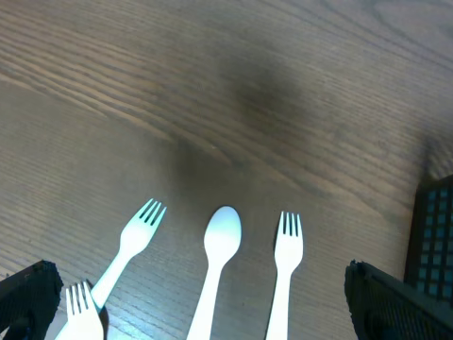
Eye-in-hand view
Query: How far are the gripper fingertips from the spoon at column 218, row 246 (centimeters)? Round it. Leave out the unit.
Result: 19
